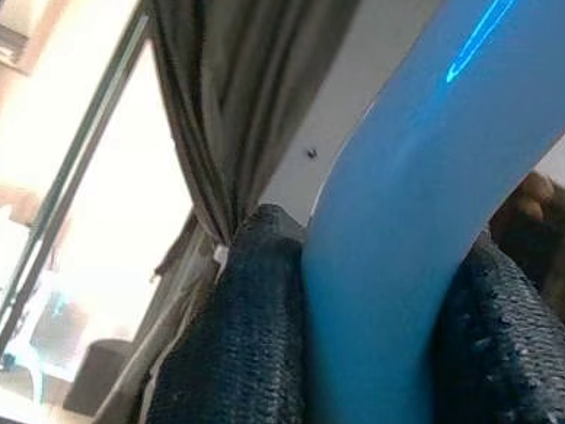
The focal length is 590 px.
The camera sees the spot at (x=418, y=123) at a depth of 7.0 cm.
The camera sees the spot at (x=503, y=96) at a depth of 6.8 cm.
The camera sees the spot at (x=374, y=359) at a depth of 7.4 cm.
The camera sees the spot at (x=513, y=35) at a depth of 6.7 cm.
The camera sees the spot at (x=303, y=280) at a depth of 7.8 cm.
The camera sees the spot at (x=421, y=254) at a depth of 7.1 cm.
